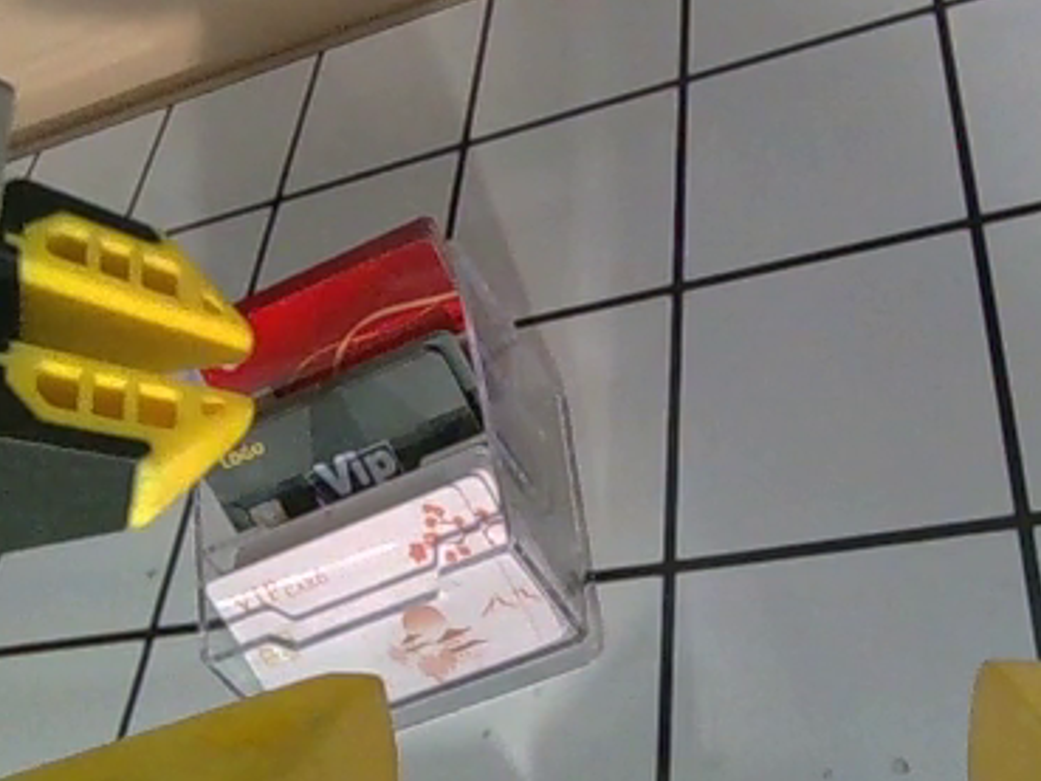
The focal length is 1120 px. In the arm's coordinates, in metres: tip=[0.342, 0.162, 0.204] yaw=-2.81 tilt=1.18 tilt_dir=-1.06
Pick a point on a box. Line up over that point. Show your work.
Box: pixel (390, 531)
Going straight down, the gripper lands: below the image
Offset right in the image ≈ -0.144 m
Offset up in the image ≈ 0.116 m
Image right, in the arm's axes = (cos(yaw), sin(yaw)) = (cos(-2.81), sin(-2.81)) = (-0.946, -0.326)
Image up, in the arm's axes = (-sin(yaw), cos(yaw)) = (0.326, -0.946)
Move = offset right × image right + offset up × image up = -0.144 × (-0.946, -0.326) + 0.116 × (0.326, -0.946) = (0.174, -0.063) m
Target = tip + move = (0.342, 0.162) + (0.174, -0.063) = (0.516, 0.099) m
Distance to move = √(0.174² + (-0.063)²) = 0.185 m
Lined up to begin with (within 0.02 m)? 0.185 ≥ 0.02, so no
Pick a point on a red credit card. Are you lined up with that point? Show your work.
Red credit card: pixel (379, 294)
Going straight down, the gripper lands: below the image
Offset right in the image ≈ -0.143 m
Offset up in the image ≈ 0.184 m
Image right, in the arm's axes = (cos(yaw), sin(yaw)) = (cos(-2.81), sin(-2.81)) = (-0.946, -0.326)
Image up, in the arm's axes = (-sin(yaw), cos(yaw)) = (0.326, -0.946)
Move = offset right × image right + offset up × image up = -0.143 × (-0.946, -0.326) + 0.184 × (0.326, -0.946) = (0.195, -0.127) m
Target = tip + move = (0.342, 0.162) + (0.195, -0.127) = (0.537, 0.035) m
Distance to move = √(0.195² + (-0.127)²) = 0.233 m
Lined up (within 0.02 m)? 0.233 ≥ 0.02, so no
